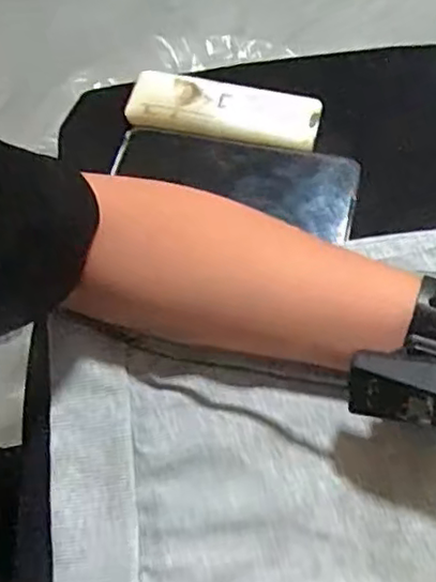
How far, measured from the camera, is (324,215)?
0.442 metres

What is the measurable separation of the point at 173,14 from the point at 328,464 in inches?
57.68

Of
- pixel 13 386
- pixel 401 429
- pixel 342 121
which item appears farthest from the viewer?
pixel 13 386

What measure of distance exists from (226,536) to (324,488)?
58 millimetres

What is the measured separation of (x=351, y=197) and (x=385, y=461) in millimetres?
171

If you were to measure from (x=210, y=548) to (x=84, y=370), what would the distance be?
12.6 centimetres

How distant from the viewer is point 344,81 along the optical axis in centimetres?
50.7

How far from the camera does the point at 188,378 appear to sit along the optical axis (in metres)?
0.408

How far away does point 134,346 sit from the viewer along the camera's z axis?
1.337 feet

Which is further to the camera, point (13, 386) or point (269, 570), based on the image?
point (13, 386)

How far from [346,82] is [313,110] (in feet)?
0.194

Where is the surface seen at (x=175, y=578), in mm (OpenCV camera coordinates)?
(-21, 149, 364)

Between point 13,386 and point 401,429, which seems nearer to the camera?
point 401,429

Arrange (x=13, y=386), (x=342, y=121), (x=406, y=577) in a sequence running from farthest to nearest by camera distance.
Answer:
(x=13, y=386) > (x=342, y=121) > (x=406, y=577)

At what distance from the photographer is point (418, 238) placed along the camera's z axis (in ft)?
1.389

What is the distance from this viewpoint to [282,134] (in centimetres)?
46.6

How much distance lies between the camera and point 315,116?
469 millimetres

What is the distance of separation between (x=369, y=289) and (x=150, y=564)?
0.188 meters

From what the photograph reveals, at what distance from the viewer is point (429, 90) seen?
19.79 inches

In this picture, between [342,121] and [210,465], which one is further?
[342,121]

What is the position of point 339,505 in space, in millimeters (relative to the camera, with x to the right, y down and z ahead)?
(67, 117, 370)

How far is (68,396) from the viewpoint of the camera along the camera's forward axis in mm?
412

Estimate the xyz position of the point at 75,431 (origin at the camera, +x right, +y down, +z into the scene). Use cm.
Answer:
(-8.0, 8.0, 40.3)
